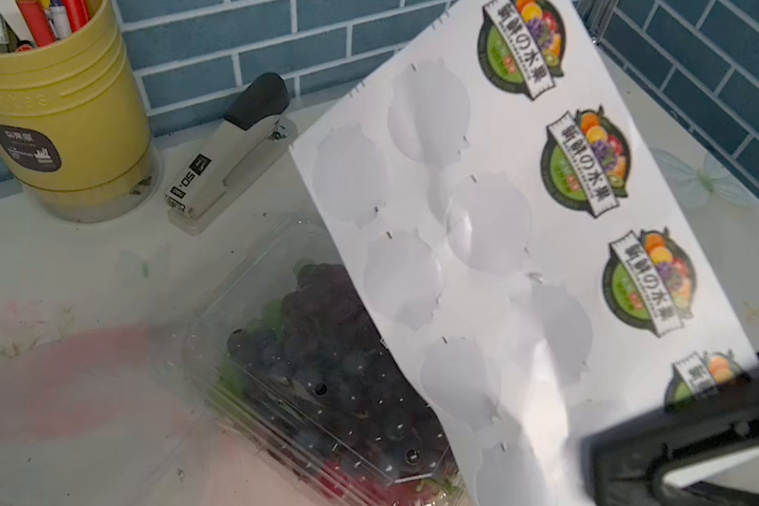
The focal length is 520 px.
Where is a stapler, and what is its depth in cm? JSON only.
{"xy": [230, 154], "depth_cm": 44.4}
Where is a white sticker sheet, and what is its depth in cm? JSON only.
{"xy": [510, 273], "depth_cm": 13.6}
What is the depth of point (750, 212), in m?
0.561
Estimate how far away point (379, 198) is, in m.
0.153
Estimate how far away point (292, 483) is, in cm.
35.5
